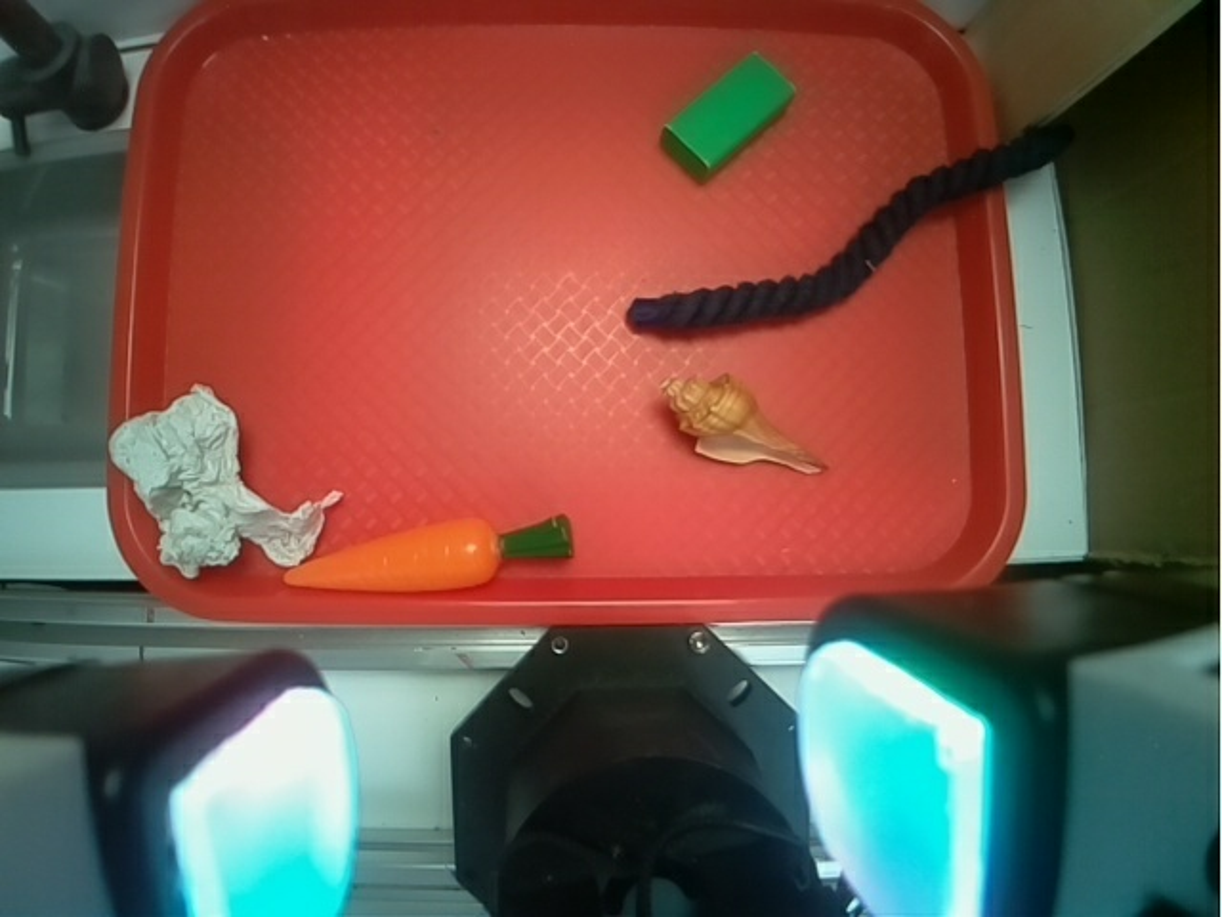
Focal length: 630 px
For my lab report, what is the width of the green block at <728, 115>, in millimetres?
Close to 32 millimetres.
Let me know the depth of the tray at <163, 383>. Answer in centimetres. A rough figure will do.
It's 28 centimetres away.
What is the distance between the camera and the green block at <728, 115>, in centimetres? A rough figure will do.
It's roughly 28 centimetres from the lens.
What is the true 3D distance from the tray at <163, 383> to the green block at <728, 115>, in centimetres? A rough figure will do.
Looks like 29 centimetres.
